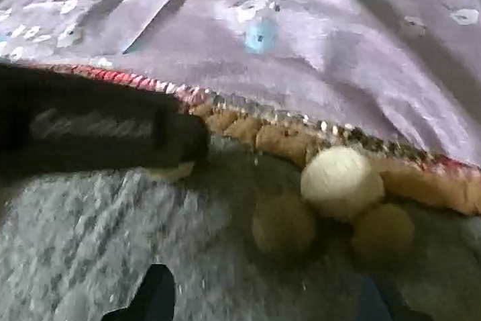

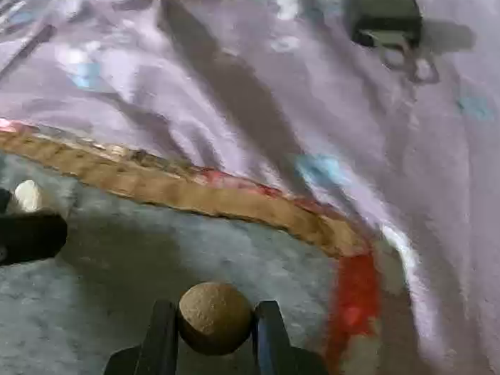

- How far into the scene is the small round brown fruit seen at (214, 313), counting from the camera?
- The estimated depth of the small round brown fruit seen at (214, 313) from the camera is 110 millimeters.
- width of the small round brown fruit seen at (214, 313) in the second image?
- The true width of the small round brown fruit seen at (214, 313) in the second image is 19 millimeters.
